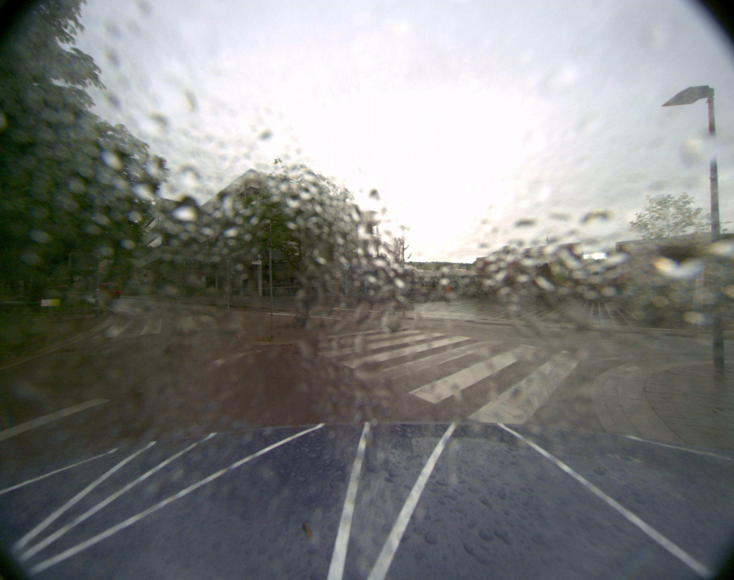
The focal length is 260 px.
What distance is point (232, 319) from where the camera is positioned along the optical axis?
527 inches

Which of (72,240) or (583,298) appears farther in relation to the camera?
(583,298)

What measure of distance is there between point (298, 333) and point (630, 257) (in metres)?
59.1

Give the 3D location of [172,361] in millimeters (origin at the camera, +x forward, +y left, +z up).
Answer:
(6019, 4587, -1609)

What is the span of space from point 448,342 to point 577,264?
74.7 metres

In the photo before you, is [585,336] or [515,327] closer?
[585,336]

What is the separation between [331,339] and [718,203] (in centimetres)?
979

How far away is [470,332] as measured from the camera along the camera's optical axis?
12247 mm

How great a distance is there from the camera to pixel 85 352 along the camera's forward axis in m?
6.95

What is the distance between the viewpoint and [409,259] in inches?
935

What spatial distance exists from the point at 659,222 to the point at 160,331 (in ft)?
86.7

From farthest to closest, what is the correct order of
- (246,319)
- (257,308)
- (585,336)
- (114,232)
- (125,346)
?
(257,308) → (114,232) → (246,319) → (585,336) → (125,346)

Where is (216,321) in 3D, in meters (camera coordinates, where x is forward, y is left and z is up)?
(12.60, 7.43, -1.39)

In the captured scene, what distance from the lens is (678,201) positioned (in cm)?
1446

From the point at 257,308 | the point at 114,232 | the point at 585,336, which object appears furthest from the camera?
the point at 257,308

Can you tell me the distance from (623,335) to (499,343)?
7921mm

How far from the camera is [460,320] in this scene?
16641 mm

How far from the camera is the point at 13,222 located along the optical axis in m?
10.8

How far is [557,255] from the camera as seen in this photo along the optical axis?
220ft

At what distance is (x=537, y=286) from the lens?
199 feet

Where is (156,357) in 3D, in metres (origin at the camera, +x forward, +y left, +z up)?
(6.34, 5.22, -1.58)

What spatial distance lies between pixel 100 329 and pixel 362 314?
13373 mm

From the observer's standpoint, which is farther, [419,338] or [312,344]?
[419,338]
